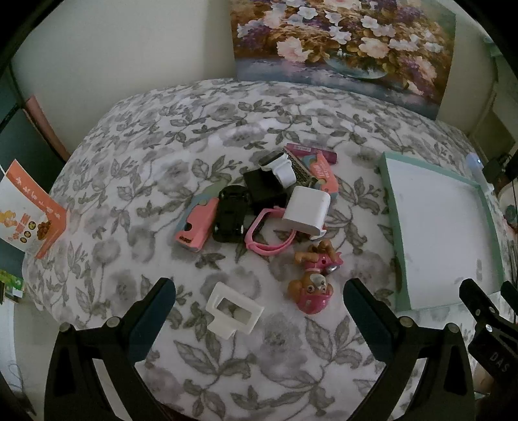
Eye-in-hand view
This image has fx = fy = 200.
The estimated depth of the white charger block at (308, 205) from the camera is 20.1cm.
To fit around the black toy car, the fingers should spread 3.5cm.
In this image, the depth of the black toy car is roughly 23.7cm.
